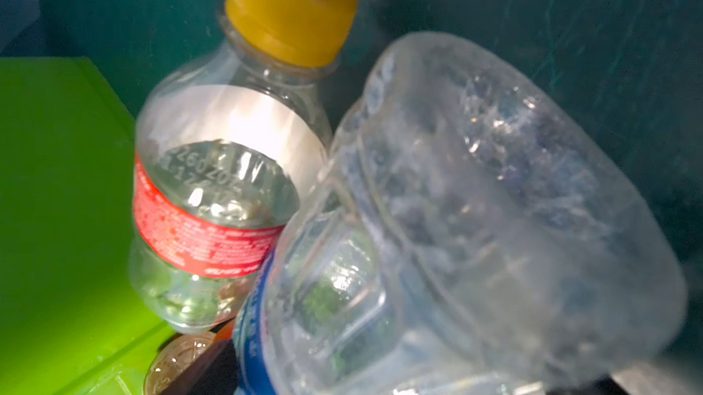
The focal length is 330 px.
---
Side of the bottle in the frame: left.
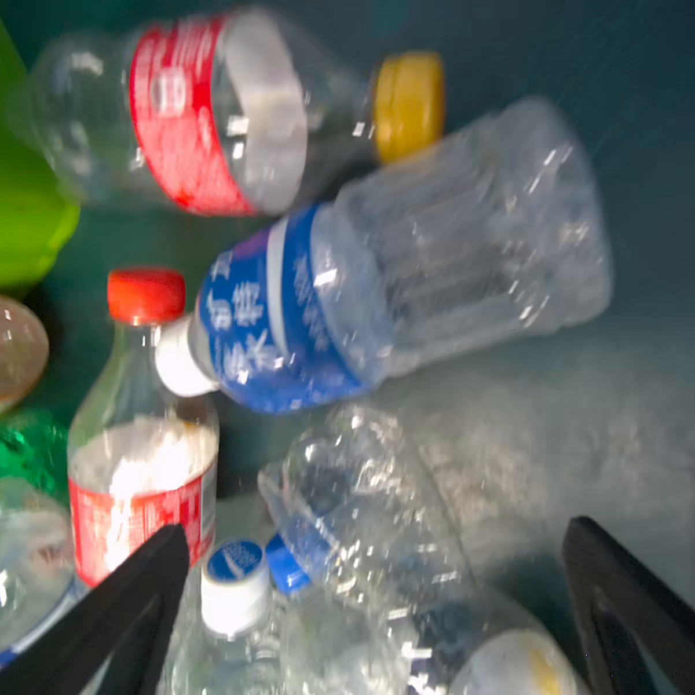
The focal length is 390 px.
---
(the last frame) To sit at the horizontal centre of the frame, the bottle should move left.
